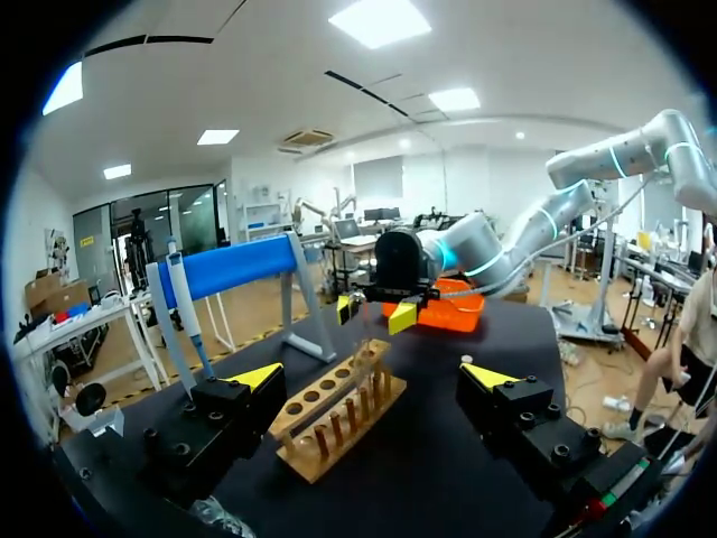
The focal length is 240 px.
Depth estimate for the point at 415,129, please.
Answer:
3.4 meters or so.
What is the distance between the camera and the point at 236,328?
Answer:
Around 2.3 meters.
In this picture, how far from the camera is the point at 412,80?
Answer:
It's 1.9 meters away.
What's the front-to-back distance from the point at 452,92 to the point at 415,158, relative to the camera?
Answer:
The point at 415,158 sits 3.0 meters further back.
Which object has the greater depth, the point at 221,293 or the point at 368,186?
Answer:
The point at 368,186 is more distant.
